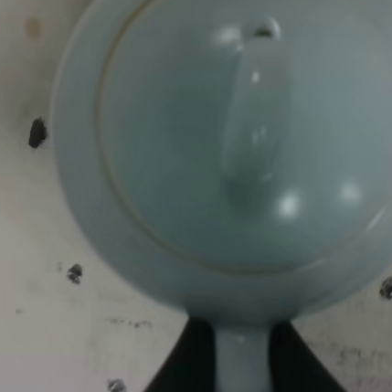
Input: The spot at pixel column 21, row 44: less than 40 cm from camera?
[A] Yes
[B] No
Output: [A] Yes
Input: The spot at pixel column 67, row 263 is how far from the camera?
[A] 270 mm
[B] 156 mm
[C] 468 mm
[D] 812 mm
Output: [A] 270 mm
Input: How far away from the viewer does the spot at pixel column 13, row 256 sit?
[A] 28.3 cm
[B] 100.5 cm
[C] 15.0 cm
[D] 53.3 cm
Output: [A] 28.3 cm
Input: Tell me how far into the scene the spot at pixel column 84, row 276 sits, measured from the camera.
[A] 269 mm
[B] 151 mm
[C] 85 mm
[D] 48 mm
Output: [A] 269 mm
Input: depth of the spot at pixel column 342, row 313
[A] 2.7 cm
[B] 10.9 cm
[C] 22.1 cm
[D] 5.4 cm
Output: [C] 22.1 cm
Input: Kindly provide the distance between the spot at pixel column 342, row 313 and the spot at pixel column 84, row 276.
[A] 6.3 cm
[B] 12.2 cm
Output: [B] 12.2 cm
